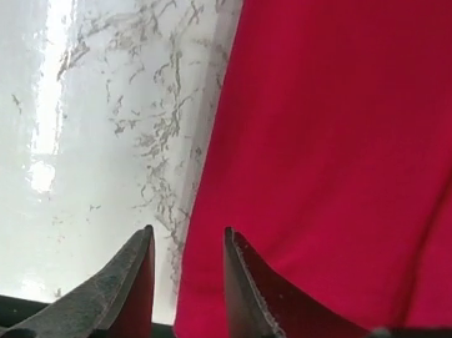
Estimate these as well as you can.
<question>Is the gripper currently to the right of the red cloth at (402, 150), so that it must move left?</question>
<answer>no</answer>
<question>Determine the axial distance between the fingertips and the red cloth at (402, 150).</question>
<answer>3.4 cm</answer>
